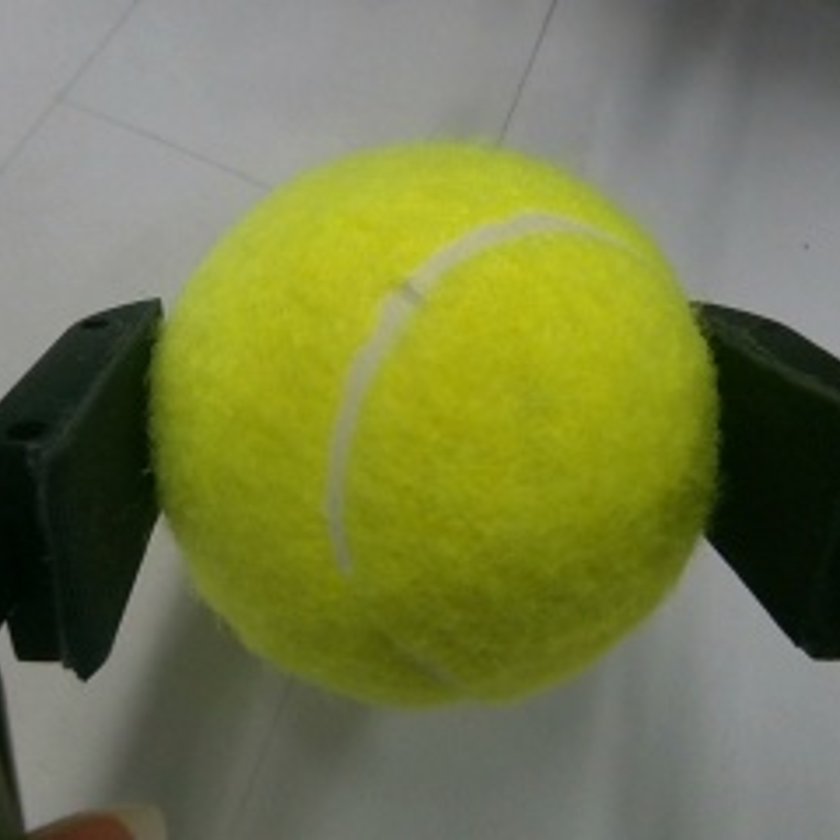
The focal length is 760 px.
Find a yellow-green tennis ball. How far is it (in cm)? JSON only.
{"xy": [435, 397], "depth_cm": 7.6}
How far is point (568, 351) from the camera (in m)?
0.078
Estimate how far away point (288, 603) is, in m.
0.084
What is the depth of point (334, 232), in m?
0.082
